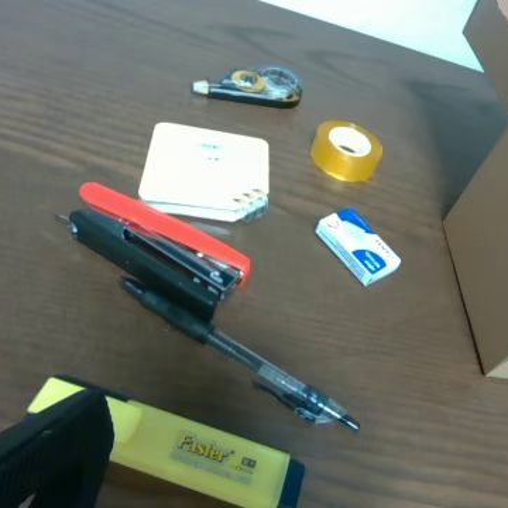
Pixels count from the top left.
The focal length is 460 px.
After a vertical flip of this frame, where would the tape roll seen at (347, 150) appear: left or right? right
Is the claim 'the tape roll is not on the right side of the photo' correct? no
